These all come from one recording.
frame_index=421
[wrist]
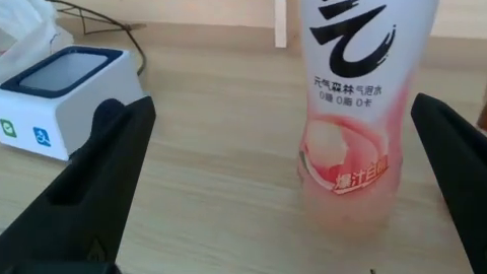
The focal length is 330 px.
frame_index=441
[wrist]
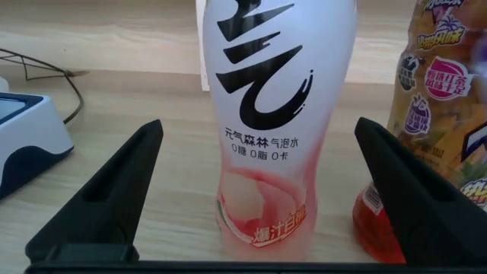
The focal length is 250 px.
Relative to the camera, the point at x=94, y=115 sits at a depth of 38.5 cm.
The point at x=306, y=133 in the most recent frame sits 10.1 cm from the camera.
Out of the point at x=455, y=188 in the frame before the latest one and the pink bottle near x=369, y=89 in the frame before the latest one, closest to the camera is the point at x=455, y=188 in the frame before the latest one.
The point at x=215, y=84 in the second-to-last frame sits 42.8 cm from the camera.
